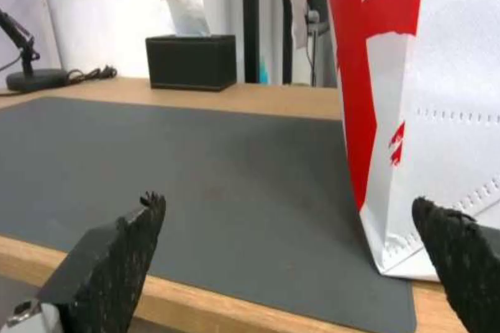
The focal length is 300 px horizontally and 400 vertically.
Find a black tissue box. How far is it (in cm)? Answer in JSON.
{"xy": [182, 62], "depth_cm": 76.1}
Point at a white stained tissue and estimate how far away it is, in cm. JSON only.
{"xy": [184, 3], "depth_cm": 72.5}
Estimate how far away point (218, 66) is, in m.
0.750
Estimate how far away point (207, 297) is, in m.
0.230
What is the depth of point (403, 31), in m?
0.189
